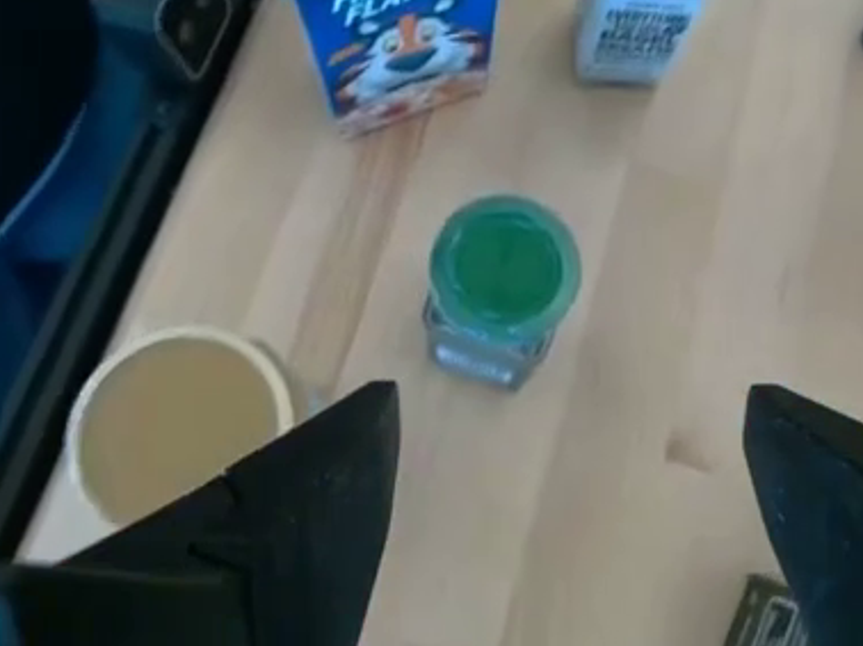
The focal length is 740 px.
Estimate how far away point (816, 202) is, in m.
0.35
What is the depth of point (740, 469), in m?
0.31
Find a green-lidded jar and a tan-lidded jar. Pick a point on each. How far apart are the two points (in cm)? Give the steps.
Green-lidded jar: at (503, 275), depth ≈ 21.6 cm
Tan-lidded jar: at (186, 428), depth ≈ 19.5 cm
Offset across the image ≈ 9.3 cm
Depth offset = 21.6 - 19.5 = 2.1 cm
Total distance = √(offset across the image² + depth offset²) = √(9.3² + 2.1²) = 9.5 cm
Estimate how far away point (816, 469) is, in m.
0.09
